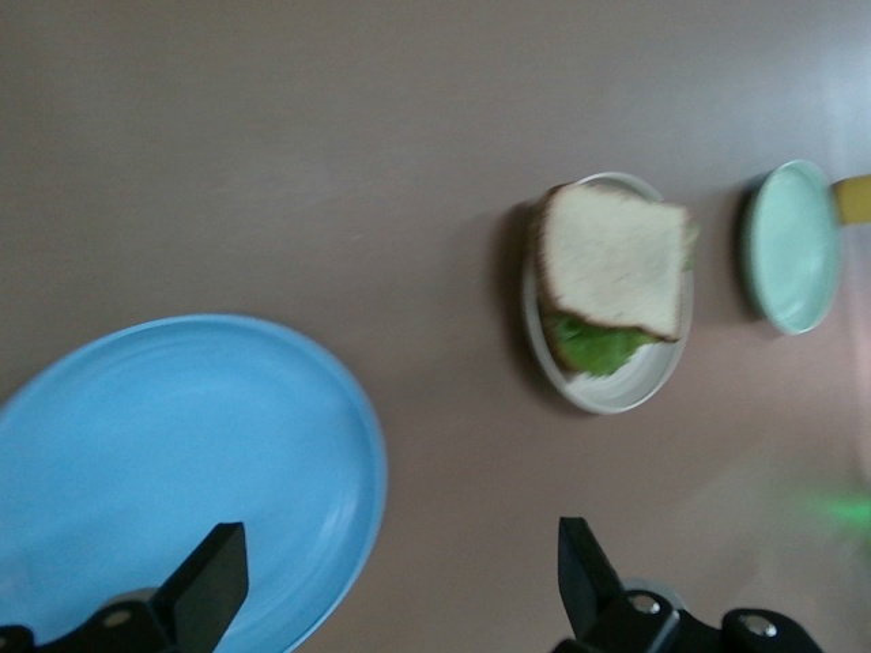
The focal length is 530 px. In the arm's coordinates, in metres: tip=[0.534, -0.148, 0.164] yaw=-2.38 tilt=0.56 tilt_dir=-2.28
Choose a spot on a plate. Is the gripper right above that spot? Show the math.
Plate: pixel (177, 427)
Going straight down, the gripper lands at: (270, 433)
Gap right in the image ~ -0.049 m
Gap up in the image ~ 0.009 m
Image right, in the arm's axes = (cos(yaw), sin(yaw)) = (cos(-2.38), sin(-2.38)) = (-0.724, -0.690)
Image up, in the arm's axes = (-sin(yaw), cos(yaw)) = (0.690, -0.724)
Move = gap right * image right + gap up * image up = -0.049 * (-0.724, -0.690) + 0.009 * (0.690, -0.724) = (0.042, 0.027) m
Target = tip + move = (0.534, -0.148) + (0.042, 0.027) = (0.576, -0.121) m
Distance to move = sqrt(0.042**2 + 0.027**2) = 0.050 m
Lined up (within 0.02 m)? 0.050 >= 0.02, so no
